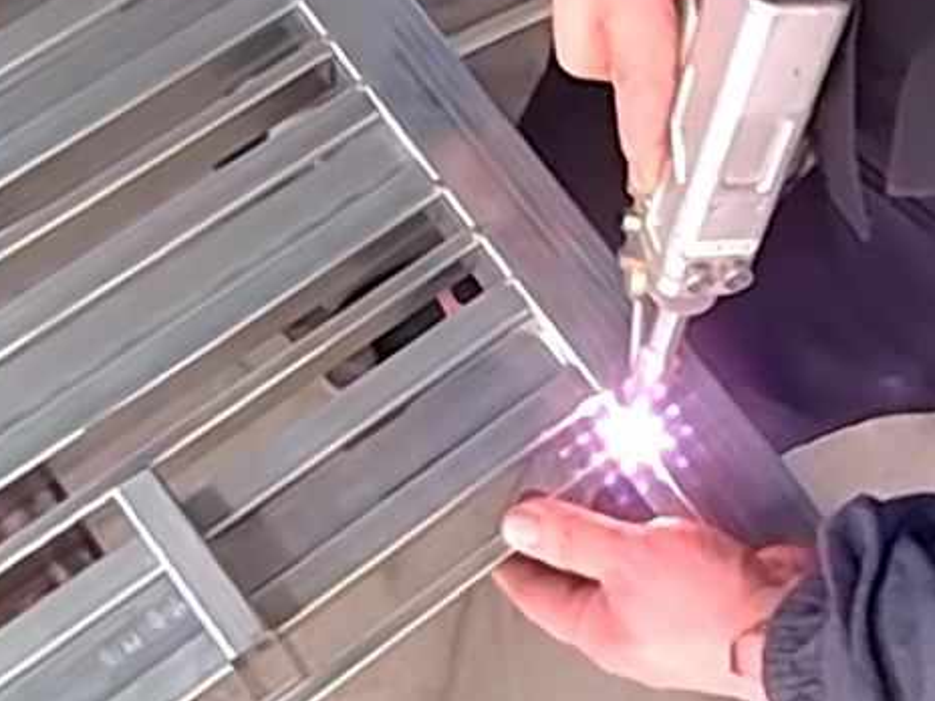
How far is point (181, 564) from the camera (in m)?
0.551
